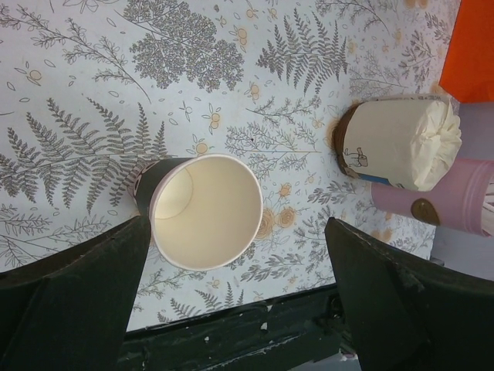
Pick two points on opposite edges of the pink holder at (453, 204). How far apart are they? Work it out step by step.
Real span ~ 15.2 cm
Opposite edges: (372, 190), (483, 198)
Span in the image = sqrt((483 - 372)**2 + (198 - 190)**2) = 111 px
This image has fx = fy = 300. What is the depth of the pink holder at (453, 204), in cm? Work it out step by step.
Depth = focal length * real span / span in the image = 300 * 15.2 / 111 = 41.1 cm
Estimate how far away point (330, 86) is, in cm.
41.2
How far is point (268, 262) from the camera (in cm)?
40.6
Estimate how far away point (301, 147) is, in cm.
40.3
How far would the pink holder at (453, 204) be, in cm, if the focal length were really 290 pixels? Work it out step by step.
Depth = focal length * real span / span in the image = 290 * 15.2 / 111 = 39.7 cm
